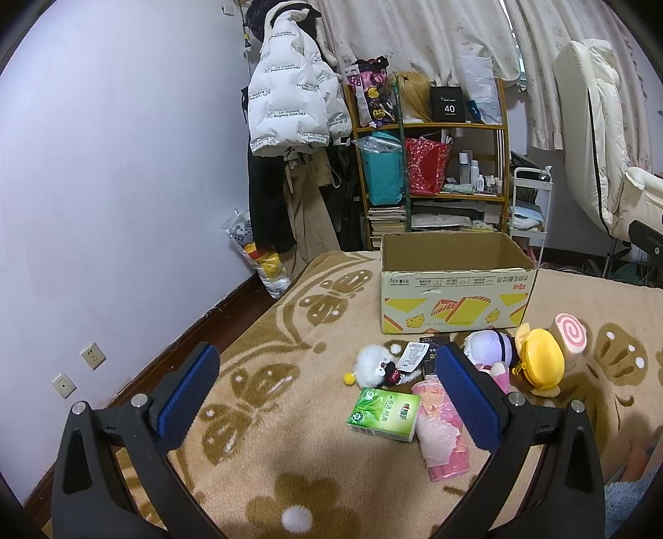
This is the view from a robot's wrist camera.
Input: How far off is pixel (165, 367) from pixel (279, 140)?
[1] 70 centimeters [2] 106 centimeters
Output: 2
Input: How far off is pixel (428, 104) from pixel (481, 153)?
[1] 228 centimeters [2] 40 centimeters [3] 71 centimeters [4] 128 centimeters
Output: 2
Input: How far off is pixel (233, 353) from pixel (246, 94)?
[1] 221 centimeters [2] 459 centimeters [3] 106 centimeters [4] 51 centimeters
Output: 3
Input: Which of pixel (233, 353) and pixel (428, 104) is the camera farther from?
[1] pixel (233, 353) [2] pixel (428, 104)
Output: 2
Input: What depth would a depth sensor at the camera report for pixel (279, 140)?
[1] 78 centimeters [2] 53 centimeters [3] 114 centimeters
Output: 1
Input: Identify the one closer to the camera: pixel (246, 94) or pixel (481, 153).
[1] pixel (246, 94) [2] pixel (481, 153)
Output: 1
